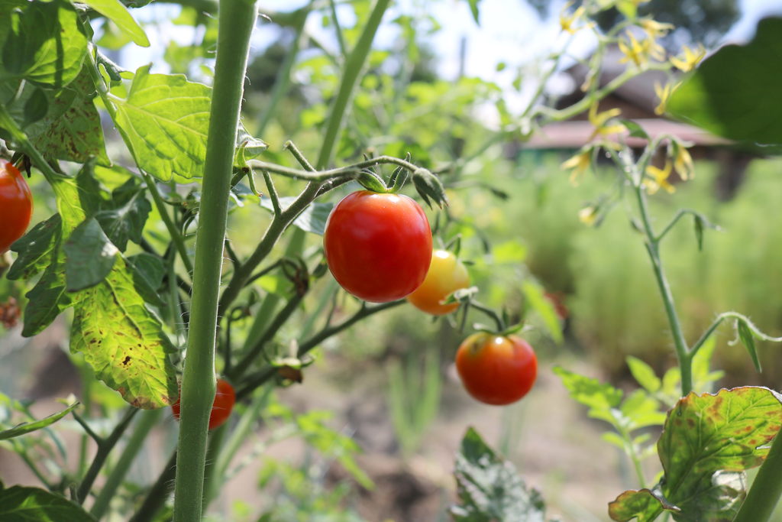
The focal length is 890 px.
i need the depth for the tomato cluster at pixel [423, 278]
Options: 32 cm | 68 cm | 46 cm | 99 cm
32 cm
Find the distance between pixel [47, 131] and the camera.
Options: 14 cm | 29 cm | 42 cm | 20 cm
29 cm
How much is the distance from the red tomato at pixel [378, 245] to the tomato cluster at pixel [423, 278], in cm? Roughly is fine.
3 cm
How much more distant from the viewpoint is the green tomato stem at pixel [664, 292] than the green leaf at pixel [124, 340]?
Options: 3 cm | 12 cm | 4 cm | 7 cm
12 cm
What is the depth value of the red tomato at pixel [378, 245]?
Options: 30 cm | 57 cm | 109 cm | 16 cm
30 cm
